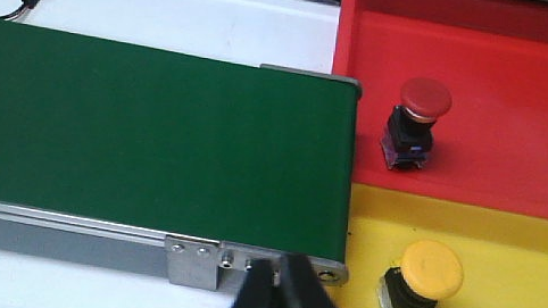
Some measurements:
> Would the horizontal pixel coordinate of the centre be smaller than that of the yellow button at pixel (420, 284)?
yes
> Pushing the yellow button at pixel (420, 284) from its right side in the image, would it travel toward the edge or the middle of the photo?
the middle
